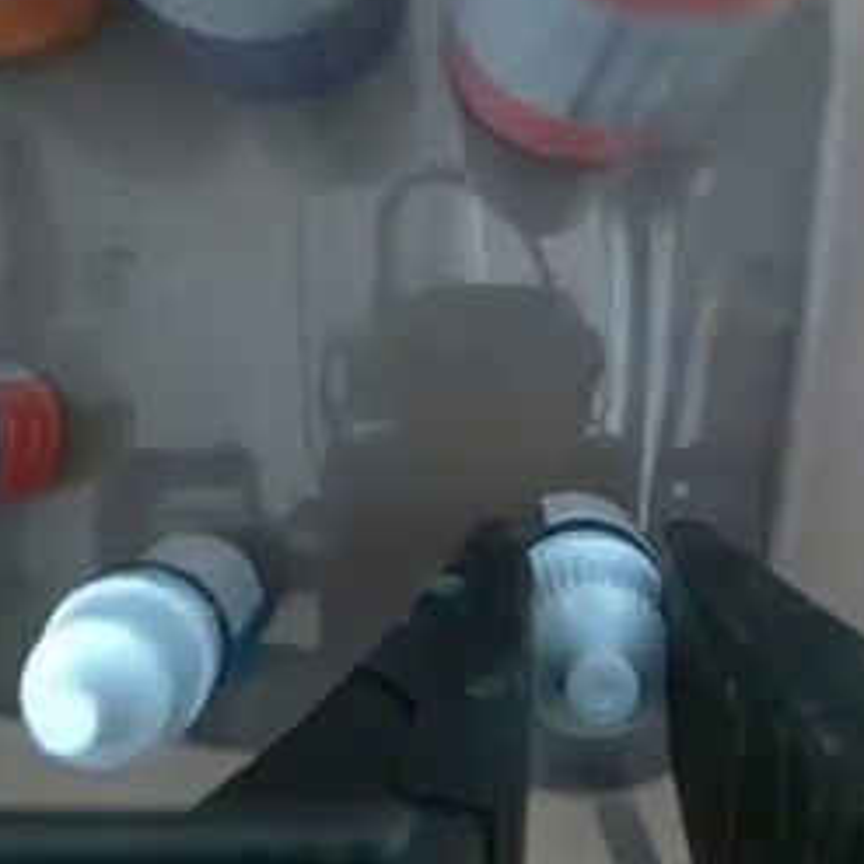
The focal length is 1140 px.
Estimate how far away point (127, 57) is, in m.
0.147
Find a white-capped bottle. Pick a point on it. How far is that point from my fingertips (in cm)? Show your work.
Where the fingertips would meet: at (574, 599), depth ≈ 10.9 cm
White-capped bottle: at (141, 638), depth ≈ 10.7 cm
Ahead = object depth - fingertip depth = 10.7 - 10.9 = -0.2 cm
Right of the fingertips ≈ -4.1 cm
Down from the fingertips ≈ 0.4 cm
Distance = √(ahead² + right² + down²) = √((-0.2)² + (-4.1)² + 0.4²) = 4.1 cm
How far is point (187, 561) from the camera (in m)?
0.134
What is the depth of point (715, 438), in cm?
15.4
